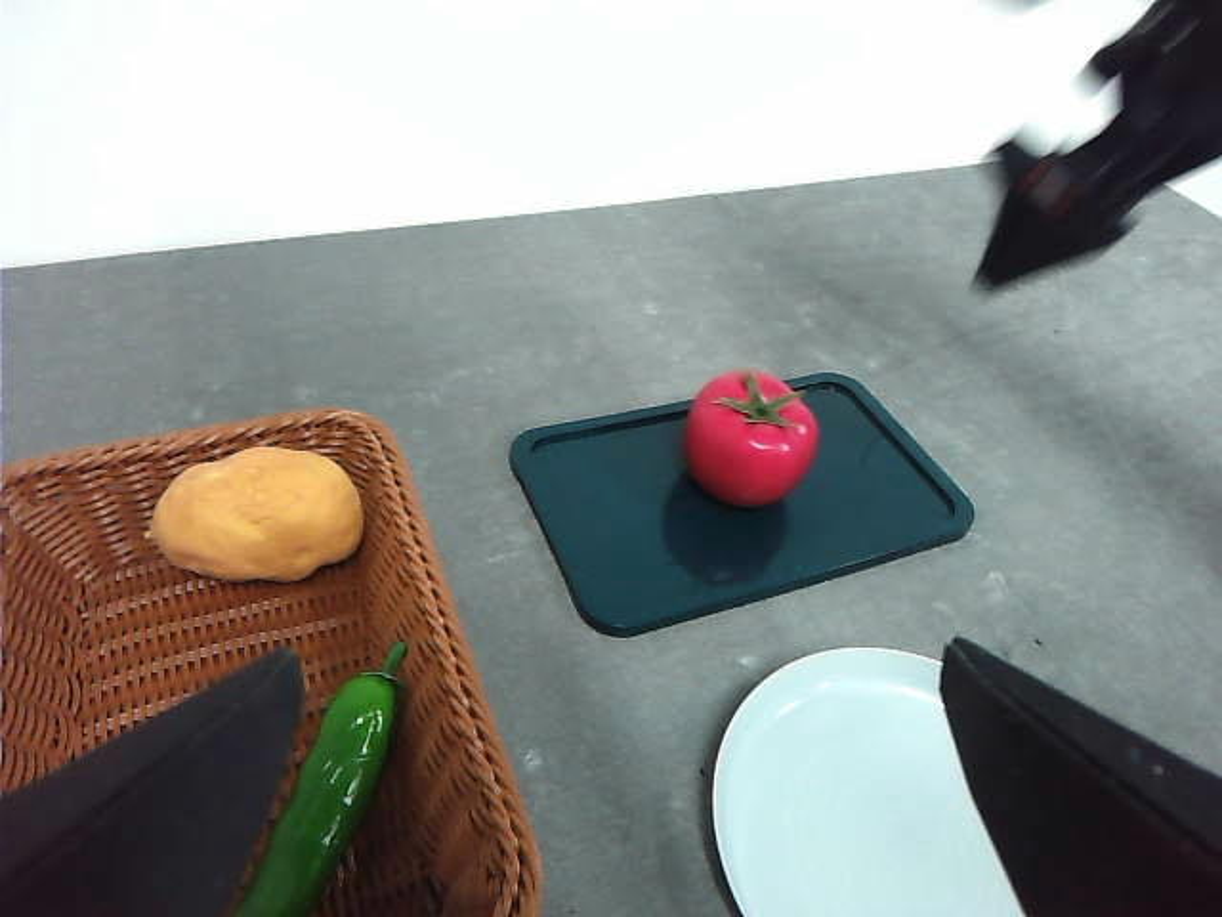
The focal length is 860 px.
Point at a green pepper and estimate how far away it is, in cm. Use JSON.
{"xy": [335, 784], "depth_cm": 34.5}
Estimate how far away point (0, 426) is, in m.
0.515
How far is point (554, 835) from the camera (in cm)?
37.9
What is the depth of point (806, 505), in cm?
54.3
